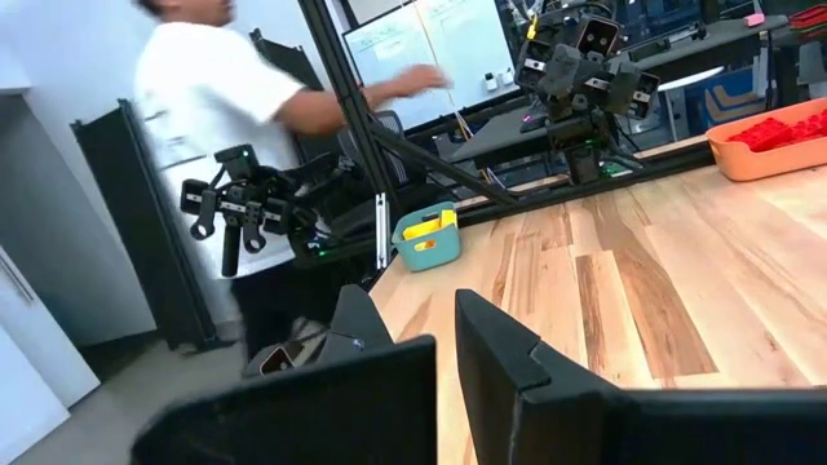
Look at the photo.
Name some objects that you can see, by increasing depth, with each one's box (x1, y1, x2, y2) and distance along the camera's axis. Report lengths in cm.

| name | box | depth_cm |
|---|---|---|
| red plastic piece | [729, 118, 795, 152] | 53.2 |
| orange plastic tray | [706, 98, 827, 181] | 54.4 |
| teal plastic basket | [392, 202, 461, 271] | 64.8 |
| yellow object | [403, 209, 456, 240] | 69.3 |
| whiteboard | [344, 0, 518, 129] | 313.2 |

